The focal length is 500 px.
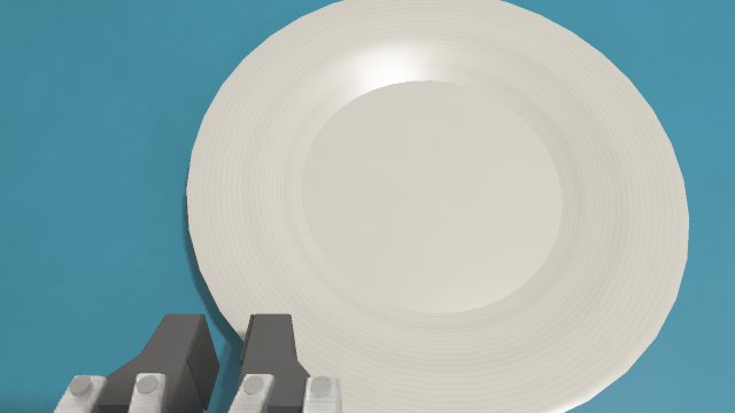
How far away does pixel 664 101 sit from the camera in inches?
8.48

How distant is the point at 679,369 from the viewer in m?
0.168

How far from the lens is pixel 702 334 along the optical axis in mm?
173

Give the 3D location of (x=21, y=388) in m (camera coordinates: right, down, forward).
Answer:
(-0.112, 0.059, 0.162)

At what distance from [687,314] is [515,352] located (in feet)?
0.227

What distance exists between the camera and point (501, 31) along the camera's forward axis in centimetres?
21.2

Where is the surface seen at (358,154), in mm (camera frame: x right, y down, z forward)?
(-3, -21, 197)

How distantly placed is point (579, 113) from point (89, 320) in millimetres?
198

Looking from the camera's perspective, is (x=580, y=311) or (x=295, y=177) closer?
(x=580, y=311)

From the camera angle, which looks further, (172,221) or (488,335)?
(172,221)

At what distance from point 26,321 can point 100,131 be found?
0.078 meters

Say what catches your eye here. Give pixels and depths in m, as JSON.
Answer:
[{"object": "plate", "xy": [441, 205], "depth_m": 0.188}]

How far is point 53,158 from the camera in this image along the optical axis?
0.650 feet

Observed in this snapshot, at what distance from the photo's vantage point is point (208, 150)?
181mm

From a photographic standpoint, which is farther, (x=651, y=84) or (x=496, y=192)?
(x=651, y=84)

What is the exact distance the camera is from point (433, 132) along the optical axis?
7.94 inches

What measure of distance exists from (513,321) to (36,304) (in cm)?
16.4

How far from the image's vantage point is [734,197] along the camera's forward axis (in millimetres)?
196
